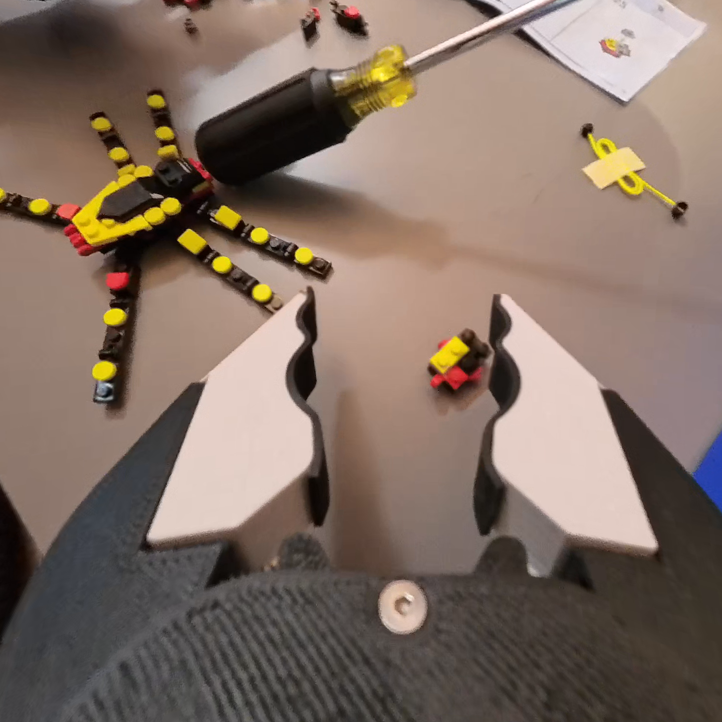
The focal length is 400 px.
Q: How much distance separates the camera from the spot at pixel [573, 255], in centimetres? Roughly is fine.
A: about 19 centimetres
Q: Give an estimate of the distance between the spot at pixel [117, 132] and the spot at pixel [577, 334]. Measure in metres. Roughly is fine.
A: about 0.26 metres
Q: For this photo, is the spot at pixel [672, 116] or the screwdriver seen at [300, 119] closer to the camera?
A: the screwdriver seen at [300, 119]
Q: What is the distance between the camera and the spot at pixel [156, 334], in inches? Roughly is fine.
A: about 8 inches
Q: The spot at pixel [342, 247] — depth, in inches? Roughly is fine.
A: about 8 inches
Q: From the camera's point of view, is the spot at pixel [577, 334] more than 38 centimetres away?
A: no
